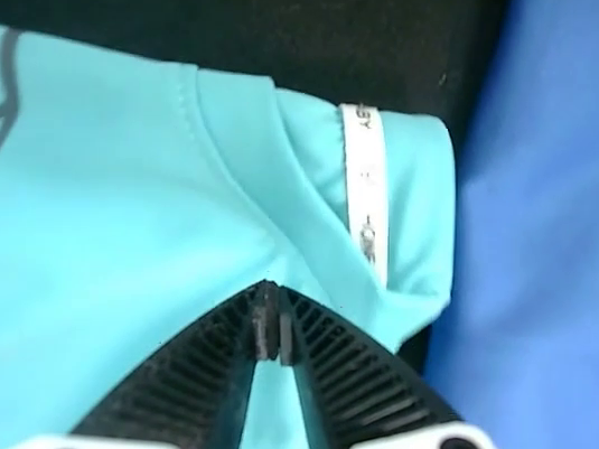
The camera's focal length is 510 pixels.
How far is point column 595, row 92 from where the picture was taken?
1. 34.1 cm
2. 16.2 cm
2
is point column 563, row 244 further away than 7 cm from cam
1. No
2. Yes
2
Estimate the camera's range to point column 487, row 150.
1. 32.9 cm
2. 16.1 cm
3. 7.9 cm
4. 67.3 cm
2
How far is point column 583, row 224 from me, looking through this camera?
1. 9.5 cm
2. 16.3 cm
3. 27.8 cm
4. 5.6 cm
2
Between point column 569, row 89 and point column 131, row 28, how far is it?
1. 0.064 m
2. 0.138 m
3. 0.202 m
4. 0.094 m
2
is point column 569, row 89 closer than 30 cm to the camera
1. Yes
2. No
1
